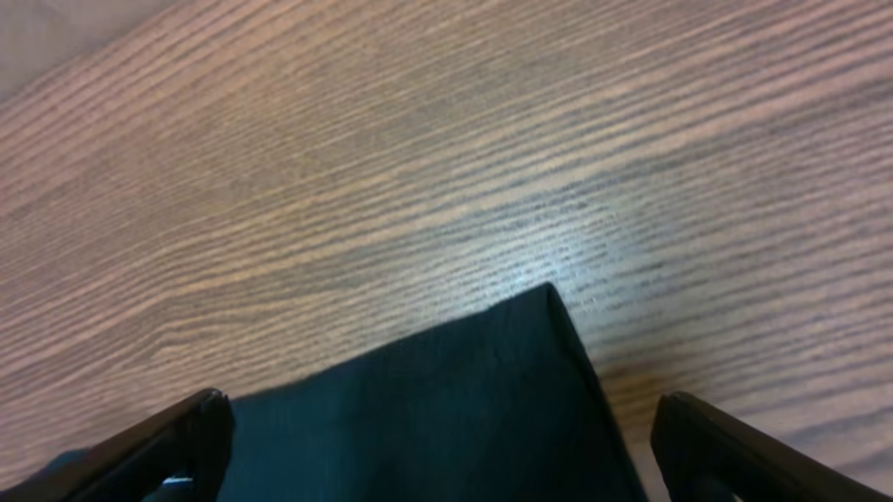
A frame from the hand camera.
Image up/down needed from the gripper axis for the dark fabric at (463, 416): Down
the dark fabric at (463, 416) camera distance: 148 millimetres
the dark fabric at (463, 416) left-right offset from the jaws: 7 millimetres right
